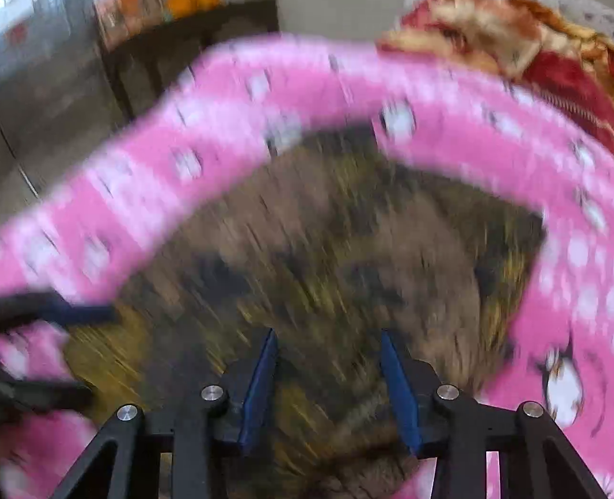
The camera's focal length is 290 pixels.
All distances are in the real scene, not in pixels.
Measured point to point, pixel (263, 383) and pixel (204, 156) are 272 mm apart.
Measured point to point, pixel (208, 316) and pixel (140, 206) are 185 mm apart.
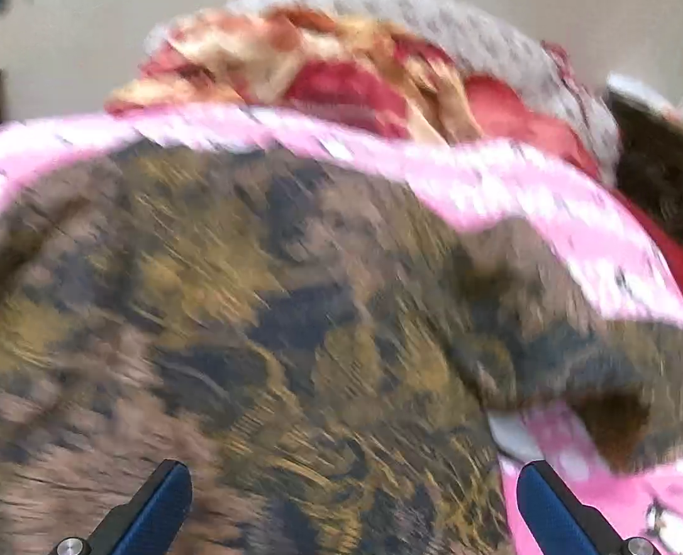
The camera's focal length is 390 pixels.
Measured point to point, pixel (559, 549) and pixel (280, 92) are 786 mm apart.
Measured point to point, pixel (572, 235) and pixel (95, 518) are 419 mm apart.
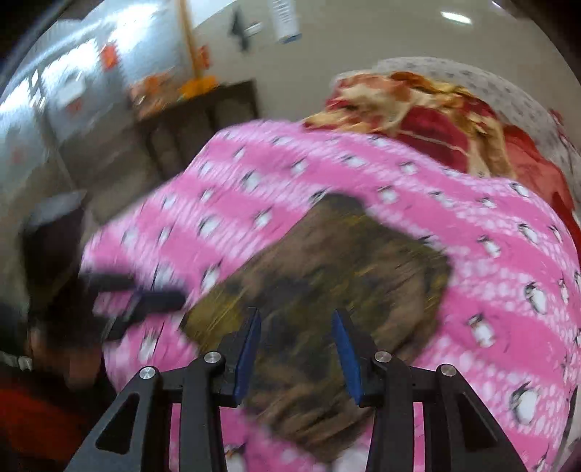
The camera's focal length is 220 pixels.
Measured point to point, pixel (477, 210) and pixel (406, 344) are 294 mm apart.
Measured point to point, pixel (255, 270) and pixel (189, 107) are 1675 mm apart.
